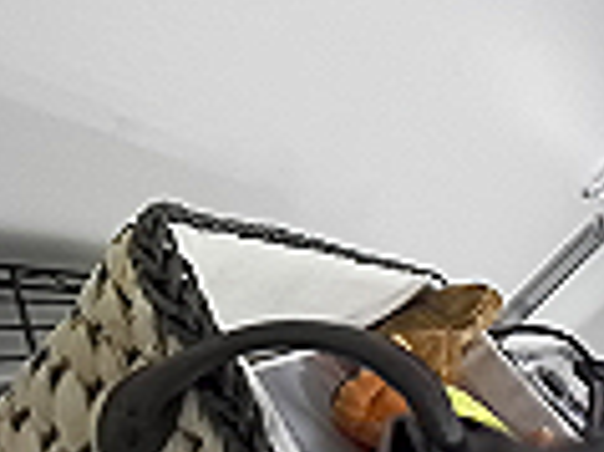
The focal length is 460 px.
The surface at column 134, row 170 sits 19.1 inches from the camera.
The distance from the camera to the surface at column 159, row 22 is 15.9 inches.
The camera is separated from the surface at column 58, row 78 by 15.4 inches.
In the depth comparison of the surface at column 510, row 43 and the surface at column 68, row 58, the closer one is the surface at column 68, row 58.
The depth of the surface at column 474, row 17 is 23.1 inches.
